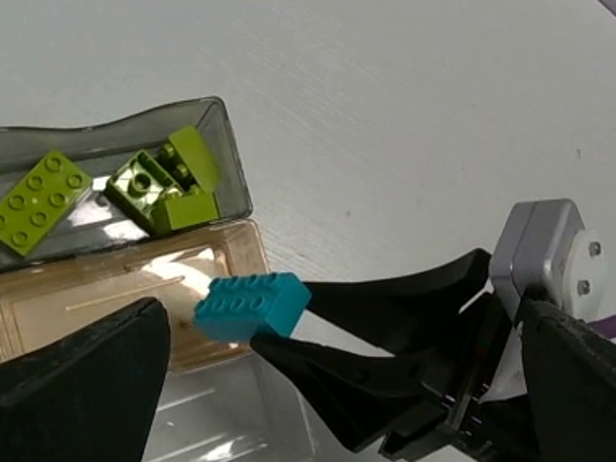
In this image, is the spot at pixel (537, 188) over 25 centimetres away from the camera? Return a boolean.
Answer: True
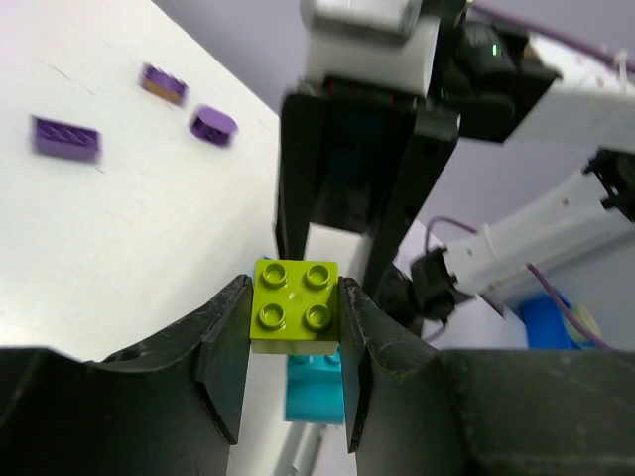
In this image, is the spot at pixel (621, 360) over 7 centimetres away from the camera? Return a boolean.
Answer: False
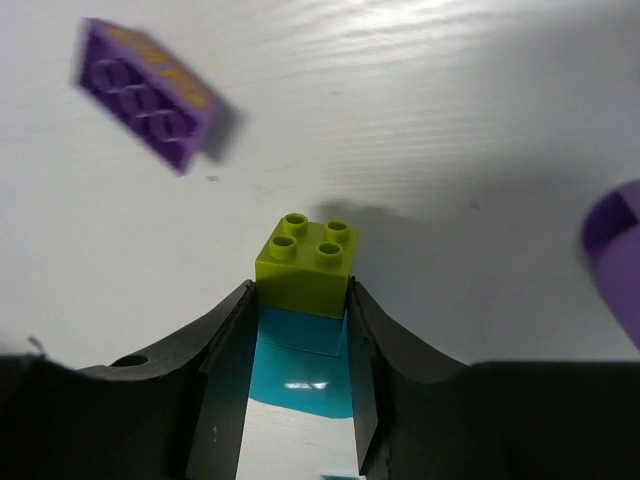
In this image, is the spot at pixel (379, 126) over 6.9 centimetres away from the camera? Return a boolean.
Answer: True
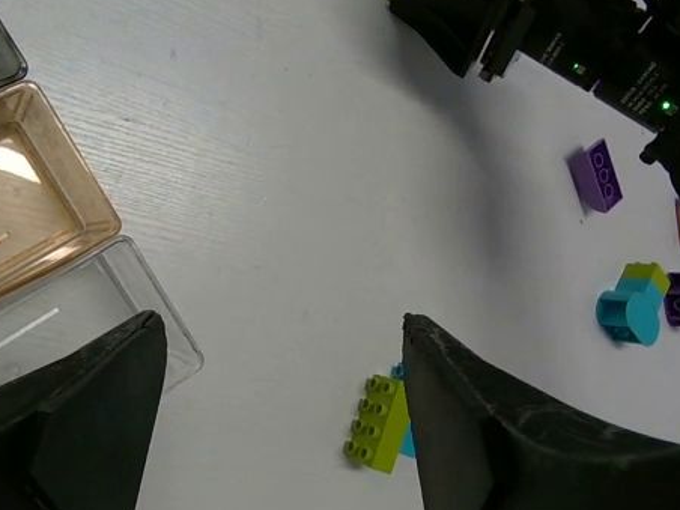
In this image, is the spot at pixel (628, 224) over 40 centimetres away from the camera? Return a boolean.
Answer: True
